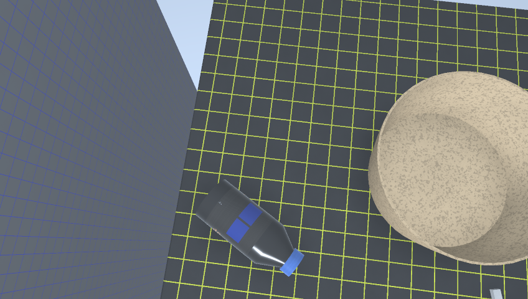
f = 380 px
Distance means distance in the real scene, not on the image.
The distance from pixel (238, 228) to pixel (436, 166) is 26.5 centimeters.
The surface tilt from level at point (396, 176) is 0 deg.
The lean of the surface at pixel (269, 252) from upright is 56 deg.
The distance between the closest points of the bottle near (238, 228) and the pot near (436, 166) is 10.5 centimeters.
